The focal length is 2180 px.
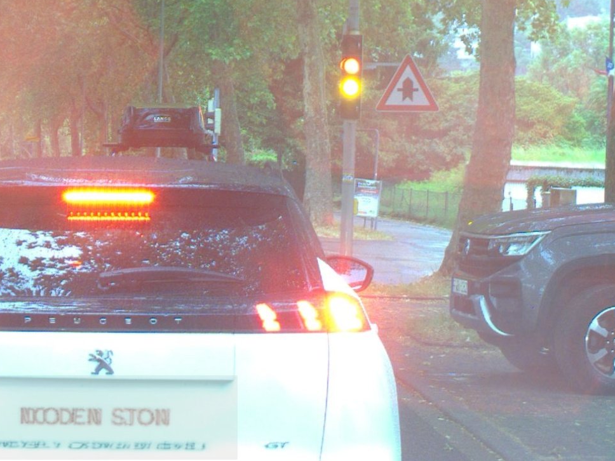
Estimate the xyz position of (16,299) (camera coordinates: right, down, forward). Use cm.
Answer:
(-80, 19, 598)

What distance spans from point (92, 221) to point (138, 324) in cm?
31

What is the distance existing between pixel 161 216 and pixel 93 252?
0.32 meters

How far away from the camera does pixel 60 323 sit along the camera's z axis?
19.5 ft

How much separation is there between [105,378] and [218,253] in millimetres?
461

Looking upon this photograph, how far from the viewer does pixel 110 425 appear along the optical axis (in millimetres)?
6002

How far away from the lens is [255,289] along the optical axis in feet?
20.0

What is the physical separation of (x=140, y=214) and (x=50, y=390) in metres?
0.66

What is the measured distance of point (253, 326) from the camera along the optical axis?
6.10 m

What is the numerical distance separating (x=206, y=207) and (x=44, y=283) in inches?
19.4

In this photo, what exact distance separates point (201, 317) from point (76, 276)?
365 mm

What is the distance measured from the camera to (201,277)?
5.99 meters

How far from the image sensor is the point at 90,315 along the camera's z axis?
19.5 ft

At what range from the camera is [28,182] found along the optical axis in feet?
19.7

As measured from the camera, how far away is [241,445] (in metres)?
5.97

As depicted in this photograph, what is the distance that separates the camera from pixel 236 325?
239 inches

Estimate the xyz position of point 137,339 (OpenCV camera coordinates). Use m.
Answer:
(-0.47, 0.30, 5.96)

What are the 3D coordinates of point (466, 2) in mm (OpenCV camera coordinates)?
(3399, -4846, 46669)
